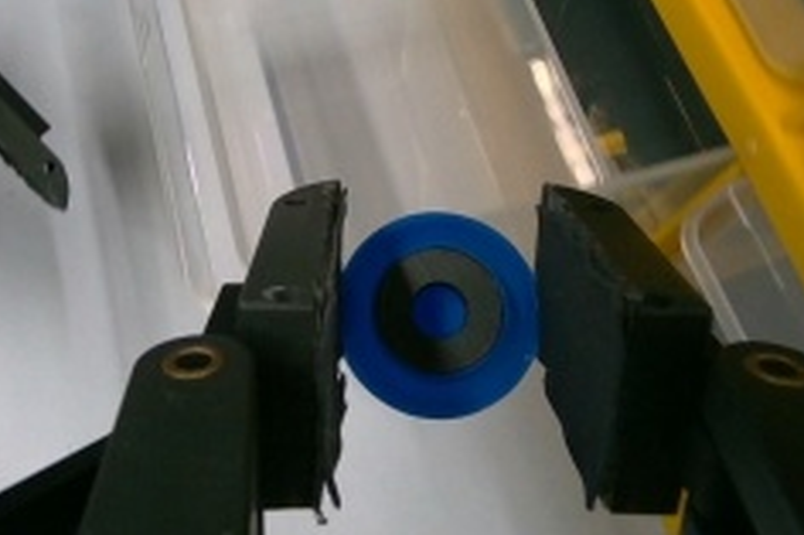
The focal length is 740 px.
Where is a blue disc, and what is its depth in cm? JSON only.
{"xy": [441, 301], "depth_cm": 8.8}
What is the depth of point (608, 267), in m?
0.075
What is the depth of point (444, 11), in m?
0.247
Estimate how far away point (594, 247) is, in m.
0.079
